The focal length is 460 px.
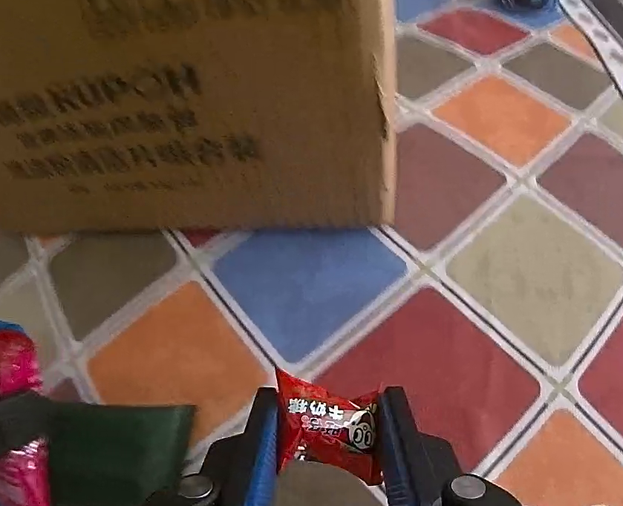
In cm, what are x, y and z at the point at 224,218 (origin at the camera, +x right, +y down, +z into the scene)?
(-3.9, -1.6, 20.3)

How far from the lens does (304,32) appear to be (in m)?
0.122

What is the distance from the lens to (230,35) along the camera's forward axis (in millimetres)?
125

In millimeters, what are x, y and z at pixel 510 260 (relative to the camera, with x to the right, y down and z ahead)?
(86, 2, 186)

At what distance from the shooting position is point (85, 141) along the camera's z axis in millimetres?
167

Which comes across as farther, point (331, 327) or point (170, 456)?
point (331, 327)

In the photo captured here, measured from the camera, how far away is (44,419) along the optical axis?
12.2 centimetres

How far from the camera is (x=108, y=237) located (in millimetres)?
228

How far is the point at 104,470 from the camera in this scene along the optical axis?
148 mm

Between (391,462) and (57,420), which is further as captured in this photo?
(57,420)

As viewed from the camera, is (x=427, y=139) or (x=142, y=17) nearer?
(x=142, y=17)

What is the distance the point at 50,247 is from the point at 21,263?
2.2 cm

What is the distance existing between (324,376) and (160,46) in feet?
0.428

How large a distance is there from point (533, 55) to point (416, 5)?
0.365 ft

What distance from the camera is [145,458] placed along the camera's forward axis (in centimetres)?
14.9

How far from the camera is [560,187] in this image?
20.5cm

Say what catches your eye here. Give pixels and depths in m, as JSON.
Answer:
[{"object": "pink packet", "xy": [1, 360], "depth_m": 0.121}, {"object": "round table", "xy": [517, 271], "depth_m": 0.182}, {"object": "small red candy packet", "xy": [329, 431], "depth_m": 0.104}]

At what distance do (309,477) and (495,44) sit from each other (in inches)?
11.77
